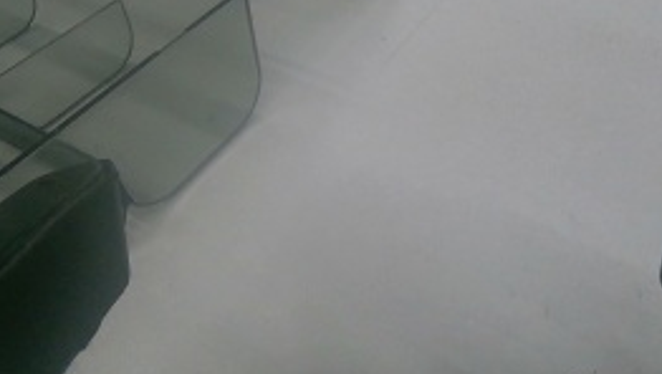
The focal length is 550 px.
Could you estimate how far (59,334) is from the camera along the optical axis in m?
0.07

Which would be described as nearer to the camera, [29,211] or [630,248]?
[29,211]

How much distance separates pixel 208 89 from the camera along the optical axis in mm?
160

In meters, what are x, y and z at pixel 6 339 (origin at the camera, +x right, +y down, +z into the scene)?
(-0.035, 0.016, 0.061)

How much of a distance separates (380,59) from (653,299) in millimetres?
118

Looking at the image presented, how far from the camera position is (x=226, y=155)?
6.88 inches

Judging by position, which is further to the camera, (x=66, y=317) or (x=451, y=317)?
(x=451, y=317)

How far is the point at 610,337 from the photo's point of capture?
0.13 meters

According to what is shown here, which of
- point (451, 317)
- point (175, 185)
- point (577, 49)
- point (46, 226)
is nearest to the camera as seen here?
point (46, 226)

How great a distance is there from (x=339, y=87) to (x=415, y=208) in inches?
2.32

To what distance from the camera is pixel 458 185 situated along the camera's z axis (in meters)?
0.16

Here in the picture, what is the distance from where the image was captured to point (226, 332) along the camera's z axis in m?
0.14

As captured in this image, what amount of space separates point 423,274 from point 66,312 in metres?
0.09

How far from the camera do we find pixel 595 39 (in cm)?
19.9

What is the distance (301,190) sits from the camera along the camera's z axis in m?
0.16

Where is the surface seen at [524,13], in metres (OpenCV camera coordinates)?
(0.077, -0.069, 0.213)

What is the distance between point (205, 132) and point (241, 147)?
1.3 cm
